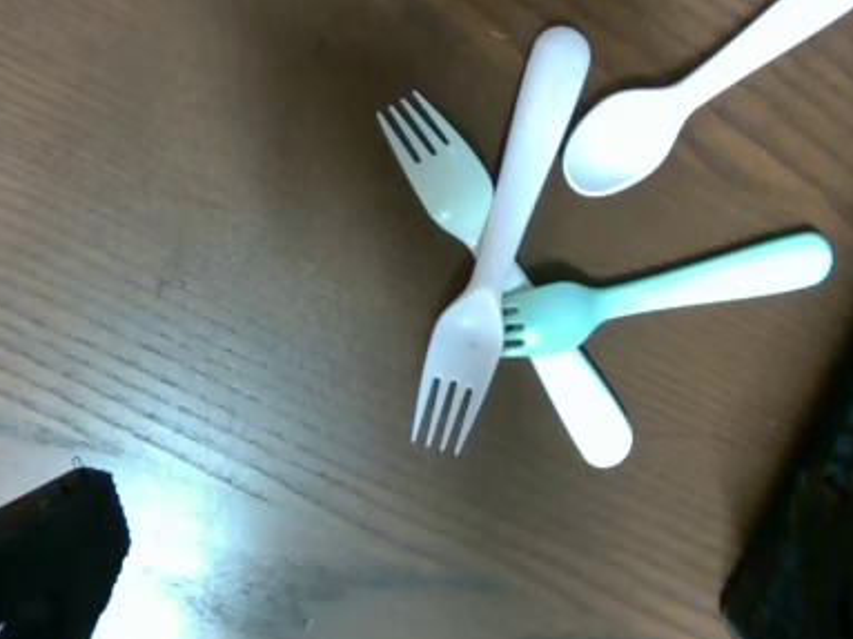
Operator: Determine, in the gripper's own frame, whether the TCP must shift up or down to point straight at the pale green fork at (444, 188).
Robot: down
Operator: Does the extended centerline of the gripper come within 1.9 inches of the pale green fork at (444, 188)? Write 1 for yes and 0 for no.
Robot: 1
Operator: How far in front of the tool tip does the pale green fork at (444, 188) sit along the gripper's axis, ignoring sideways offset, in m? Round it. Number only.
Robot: 0.17
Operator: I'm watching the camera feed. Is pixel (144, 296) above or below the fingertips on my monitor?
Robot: above
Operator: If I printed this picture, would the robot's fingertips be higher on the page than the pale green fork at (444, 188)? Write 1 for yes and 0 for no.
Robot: 0
